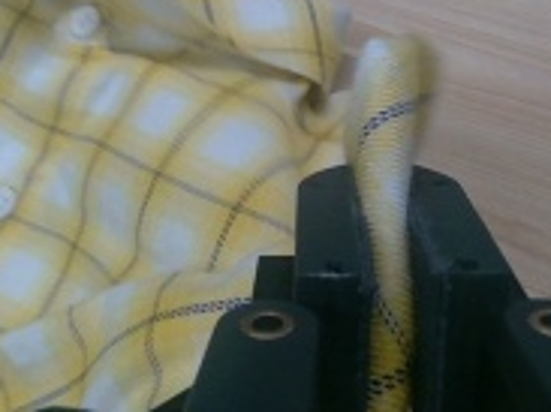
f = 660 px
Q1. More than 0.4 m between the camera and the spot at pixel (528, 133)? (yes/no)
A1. no

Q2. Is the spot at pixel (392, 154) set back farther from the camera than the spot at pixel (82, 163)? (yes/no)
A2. no

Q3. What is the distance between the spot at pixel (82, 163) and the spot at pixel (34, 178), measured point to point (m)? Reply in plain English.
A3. Around 0.019 m.

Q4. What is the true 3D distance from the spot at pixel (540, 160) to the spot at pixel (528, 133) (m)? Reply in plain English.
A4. About 0.011 m apart.

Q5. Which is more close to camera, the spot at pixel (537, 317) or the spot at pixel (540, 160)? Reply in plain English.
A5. That would be the spot at pixel (537, 317).

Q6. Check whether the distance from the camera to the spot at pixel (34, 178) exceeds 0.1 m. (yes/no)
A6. yes

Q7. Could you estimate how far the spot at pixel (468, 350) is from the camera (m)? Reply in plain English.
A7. Maybe 0.078 m.

